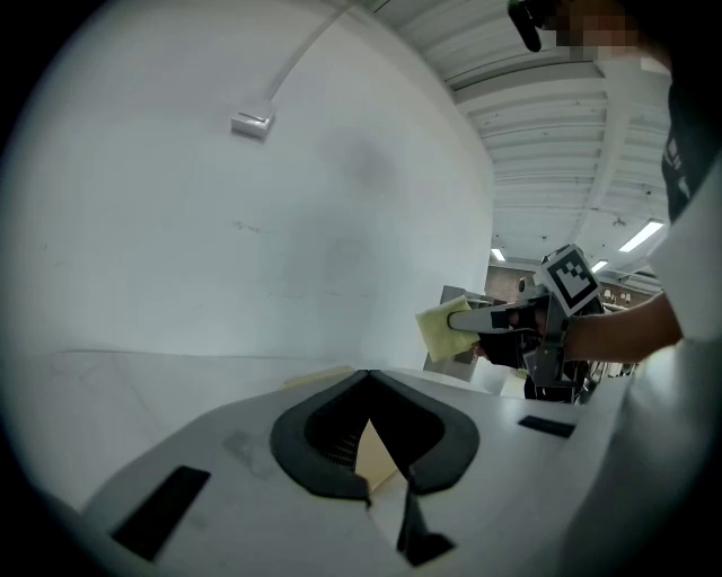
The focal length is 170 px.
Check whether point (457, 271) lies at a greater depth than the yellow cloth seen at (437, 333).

yes

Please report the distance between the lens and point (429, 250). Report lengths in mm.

774

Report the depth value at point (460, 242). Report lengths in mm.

1001

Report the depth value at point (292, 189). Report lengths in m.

0.375

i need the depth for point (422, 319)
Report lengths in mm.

230

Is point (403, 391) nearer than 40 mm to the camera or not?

no

